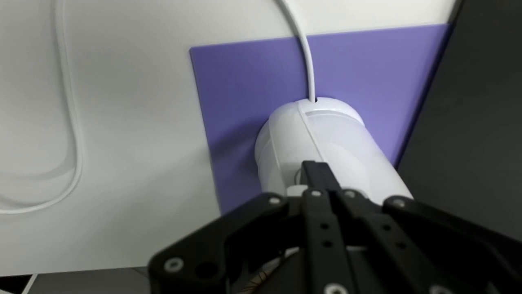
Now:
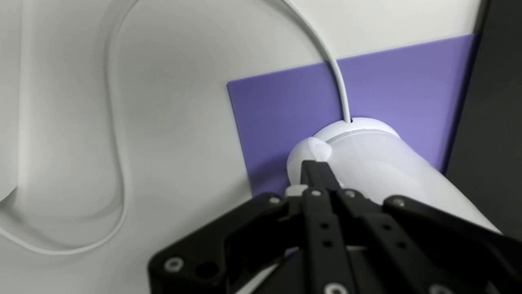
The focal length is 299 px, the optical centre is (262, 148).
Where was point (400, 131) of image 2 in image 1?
[363, 115]
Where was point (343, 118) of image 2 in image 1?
[308, 97]
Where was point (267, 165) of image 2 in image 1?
[229, 138]
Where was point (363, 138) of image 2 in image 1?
[324, 121]
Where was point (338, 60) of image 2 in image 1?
[308, 36]
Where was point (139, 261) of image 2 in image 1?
[95, 220]
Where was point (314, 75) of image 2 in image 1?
[283, 50]
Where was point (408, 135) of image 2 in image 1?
[371, 120]
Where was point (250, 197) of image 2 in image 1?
[210, 169]
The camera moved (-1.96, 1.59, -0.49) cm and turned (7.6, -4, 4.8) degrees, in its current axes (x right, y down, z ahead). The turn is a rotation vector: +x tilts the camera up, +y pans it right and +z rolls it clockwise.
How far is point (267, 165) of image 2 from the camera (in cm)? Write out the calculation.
Same point in image 1: (229, 138)
Lens distortion: small
With the camera's turn undone = (229, 138) rotated by (-7.6, 4, -4.8) degrees = (251, 180)
Disparity in x = 251 - 267 = -16 px
Pixels from centre = 251 - 262 = -11 px
Depth = (focal length * move right - pixels from centre * move ahead) / disparity = (299 * (-1.96) - (-11) * (-0.49)) / (-16) = (-586.04 - 5.39) / (-16) = -591.43 / (-16) = 37.0 cm
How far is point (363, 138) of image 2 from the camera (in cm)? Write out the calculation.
Same point in image 1: (324, 121)
Lens distortion: small
With the camera's turn undone = (324, 121) rotated by (-7.6, 4, -4.8) degrees = (345, 155)
Disparity in x = 345 - 363 = -18 px
Pixels from centre = 345 - 262 = 83 px
Depth = (focal length * move right - pixels from centre * move ahead) / disparity = (299 * (-1.96) - 83 * (-0.49)) / (-18) = (-586.04 - (-40.67)) / (-18) = -545.37 / (-18) = 30.3 cm
